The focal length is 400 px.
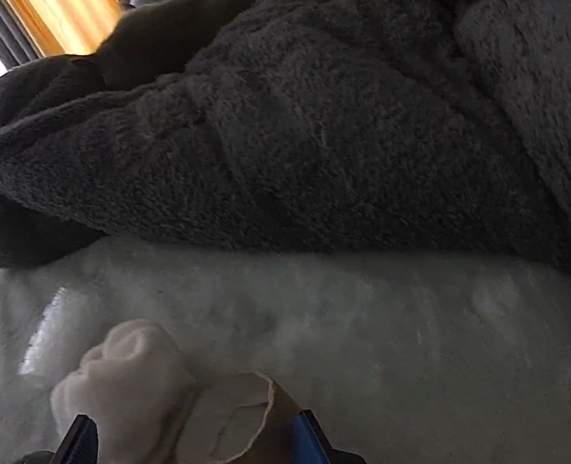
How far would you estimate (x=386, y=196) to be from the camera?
187 mm

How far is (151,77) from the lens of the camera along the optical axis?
336mm

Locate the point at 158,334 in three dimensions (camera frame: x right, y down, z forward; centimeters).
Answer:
(-5.1, 4.1, 14.8)

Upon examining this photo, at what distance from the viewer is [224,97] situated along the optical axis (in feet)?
0.75

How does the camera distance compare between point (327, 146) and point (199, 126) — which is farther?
point (199, 126)

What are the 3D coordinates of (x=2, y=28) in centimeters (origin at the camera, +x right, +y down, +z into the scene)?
(-117.1, -103.3, 129.2)

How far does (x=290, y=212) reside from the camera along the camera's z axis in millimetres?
212

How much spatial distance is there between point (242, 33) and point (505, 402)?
0.29 meters

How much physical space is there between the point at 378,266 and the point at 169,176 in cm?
12.7

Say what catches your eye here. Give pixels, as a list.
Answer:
- tape roll (246,442)

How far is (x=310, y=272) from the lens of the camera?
0.710 feet

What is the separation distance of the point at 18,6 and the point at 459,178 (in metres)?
1.95

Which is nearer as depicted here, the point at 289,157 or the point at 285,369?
the point at 285,369

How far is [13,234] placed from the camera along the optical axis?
11.14 inches

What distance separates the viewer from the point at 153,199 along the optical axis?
0.747 ft

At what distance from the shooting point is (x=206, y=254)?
255 mm

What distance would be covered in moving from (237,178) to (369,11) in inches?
6.31

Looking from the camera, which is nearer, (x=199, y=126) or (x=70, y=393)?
(x=70, y=393)
